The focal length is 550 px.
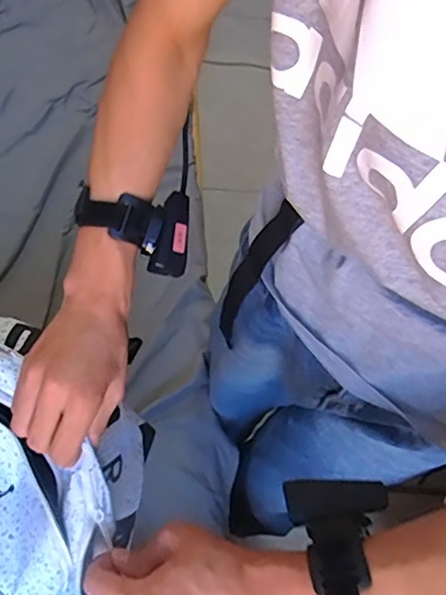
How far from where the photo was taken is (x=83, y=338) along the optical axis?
1.326ft

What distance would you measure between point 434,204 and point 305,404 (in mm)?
394

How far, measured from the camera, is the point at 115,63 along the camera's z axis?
39.6 cm

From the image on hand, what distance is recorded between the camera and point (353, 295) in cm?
43.1

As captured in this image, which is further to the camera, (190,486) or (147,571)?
(190,486)

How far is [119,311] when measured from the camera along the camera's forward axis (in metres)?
0.426

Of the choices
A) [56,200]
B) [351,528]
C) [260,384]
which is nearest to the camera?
[351,528]

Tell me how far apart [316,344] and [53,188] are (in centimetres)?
65.2

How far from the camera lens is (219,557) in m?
0.391

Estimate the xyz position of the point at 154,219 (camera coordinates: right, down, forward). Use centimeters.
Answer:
(-5.8, -6.6, 45.3)

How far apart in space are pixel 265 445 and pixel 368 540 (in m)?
0.421

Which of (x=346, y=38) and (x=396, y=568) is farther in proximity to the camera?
(x=396, y=568)

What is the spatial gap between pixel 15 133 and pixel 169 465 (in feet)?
2.179

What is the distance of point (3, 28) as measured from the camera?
1.097m

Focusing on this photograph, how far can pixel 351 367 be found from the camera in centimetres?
46.4

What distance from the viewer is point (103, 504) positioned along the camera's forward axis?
43.1cm

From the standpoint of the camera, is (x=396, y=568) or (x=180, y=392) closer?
(x=396, y=568)

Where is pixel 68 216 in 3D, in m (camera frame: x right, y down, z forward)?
(-0.275, -0.143, 0.943)

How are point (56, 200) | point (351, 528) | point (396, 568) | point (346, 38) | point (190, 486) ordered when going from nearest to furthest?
point (346, 38) < point (396, 568) < point (351, 528) < point (190, 486) < point (56, 200)

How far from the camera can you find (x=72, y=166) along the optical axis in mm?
984

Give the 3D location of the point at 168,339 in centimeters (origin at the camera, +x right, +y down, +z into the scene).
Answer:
(-8.9, 6.6, 88.3)

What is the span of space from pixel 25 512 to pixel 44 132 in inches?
30.21

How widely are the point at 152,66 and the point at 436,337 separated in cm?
28.2
